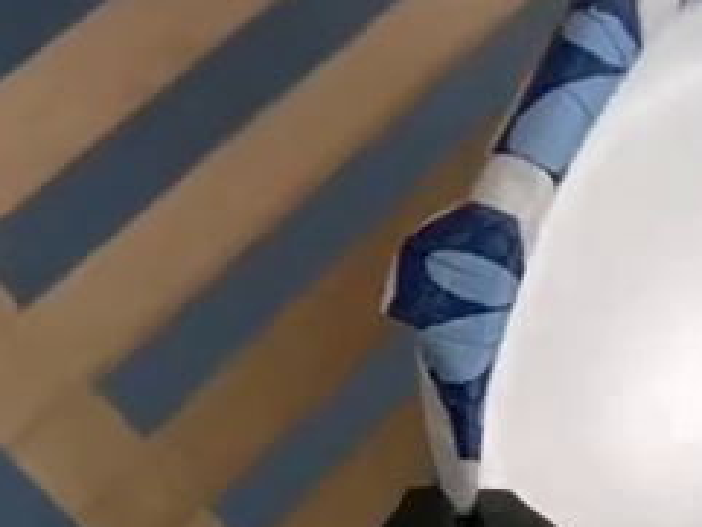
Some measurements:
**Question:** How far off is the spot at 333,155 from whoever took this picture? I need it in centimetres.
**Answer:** 17.3 centimeters

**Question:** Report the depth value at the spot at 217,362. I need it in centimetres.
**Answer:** 16.6 centimeters

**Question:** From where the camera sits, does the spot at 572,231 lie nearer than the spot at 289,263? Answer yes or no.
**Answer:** yes

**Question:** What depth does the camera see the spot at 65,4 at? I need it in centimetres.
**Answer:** 15.5 centimeters

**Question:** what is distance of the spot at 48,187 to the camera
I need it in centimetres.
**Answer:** 15.4 centimeters

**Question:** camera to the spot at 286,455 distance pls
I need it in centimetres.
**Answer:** 17.1 centimeters

